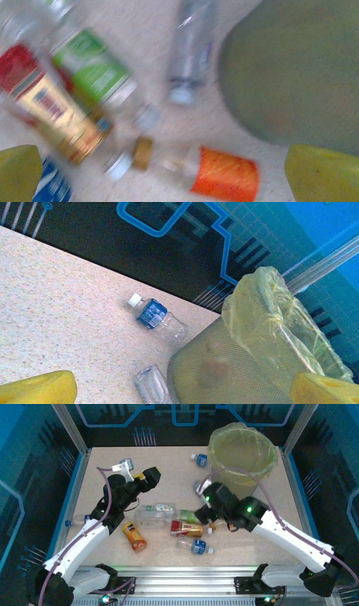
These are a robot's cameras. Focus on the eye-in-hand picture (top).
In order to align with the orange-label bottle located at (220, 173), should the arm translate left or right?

right

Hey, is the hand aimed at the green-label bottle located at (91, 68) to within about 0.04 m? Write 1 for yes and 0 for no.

0

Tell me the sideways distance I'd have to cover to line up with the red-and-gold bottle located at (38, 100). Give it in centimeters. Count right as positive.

-12.2

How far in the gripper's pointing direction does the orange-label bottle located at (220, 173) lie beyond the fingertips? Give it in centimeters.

12.8

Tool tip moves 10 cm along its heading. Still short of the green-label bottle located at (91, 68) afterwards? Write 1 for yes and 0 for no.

1

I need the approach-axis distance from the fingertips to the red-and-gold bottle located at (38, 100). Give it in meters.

0.136

